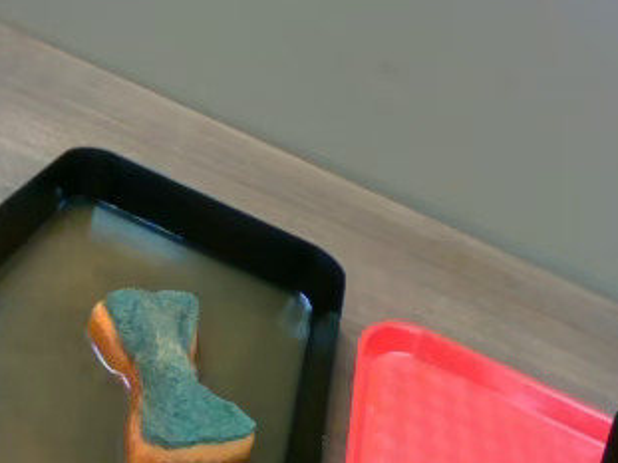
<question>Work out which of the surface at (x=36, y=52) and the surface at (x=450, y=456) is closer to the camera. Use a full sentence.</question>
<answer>In this photo, of the surface at (x=36, y=52) and the surface at (x=450, y=456), the one closer to the camera is the surface at (x=450, y=456).</answer>
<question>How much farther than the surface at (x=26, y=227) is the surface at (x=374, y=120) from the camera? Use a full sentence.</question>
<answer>The depth of the surface at (x=374, y=120) exceeds that of the surface at (x=26, y=227) by 24.6 cm.</answer>
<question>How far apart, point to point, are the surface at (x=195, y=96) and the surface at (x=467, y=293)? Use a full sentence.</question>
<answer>Measured in 3D, the distance from the surface at (x=195, y=96) to the surface at (x=467, y=293) is 30.6 cm.</answer>
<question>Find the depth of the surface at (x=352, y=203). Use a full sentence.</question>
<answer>The surface at (x=352, y=203) is at a depth of 59.5 cm.</answer>
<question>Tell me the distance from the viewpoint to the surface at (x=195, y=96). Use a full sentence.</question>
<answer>From the viewpoint of this photo, the surface at (x=195, y=96) is 60.7 cm away.</answer>
